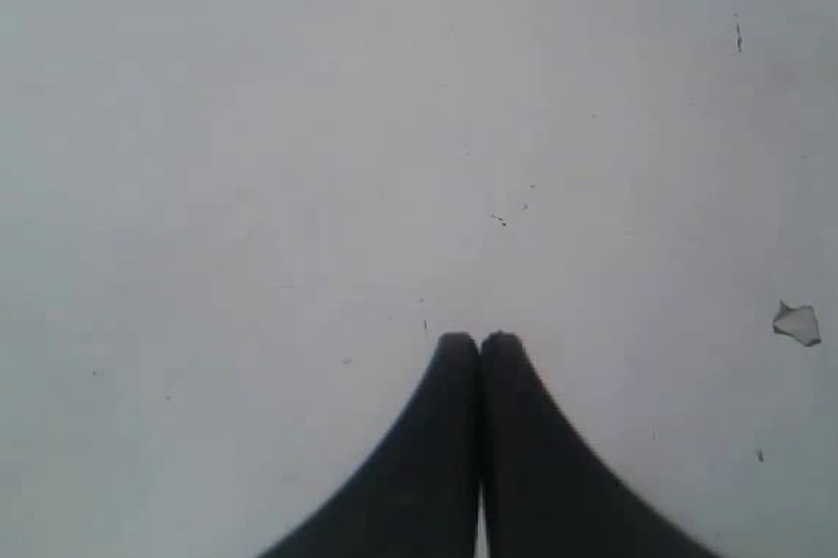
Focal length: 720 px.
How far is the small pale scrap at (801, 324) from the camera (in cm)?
31.3
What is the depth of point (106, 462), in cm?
25.5
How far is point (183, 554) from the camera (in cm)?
23.9
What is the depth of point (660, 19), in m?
0.470
